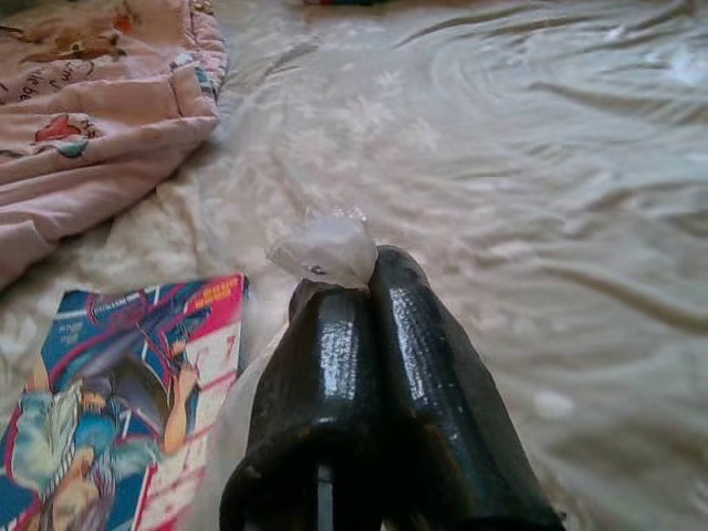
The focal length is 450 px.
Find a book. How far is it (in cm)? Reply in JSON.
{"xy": [104, 443], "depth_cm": 27.2}
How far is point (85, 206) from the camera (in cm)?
43.4
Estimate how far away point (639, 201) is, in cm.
38.9
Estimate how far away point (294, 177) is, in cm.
48.8
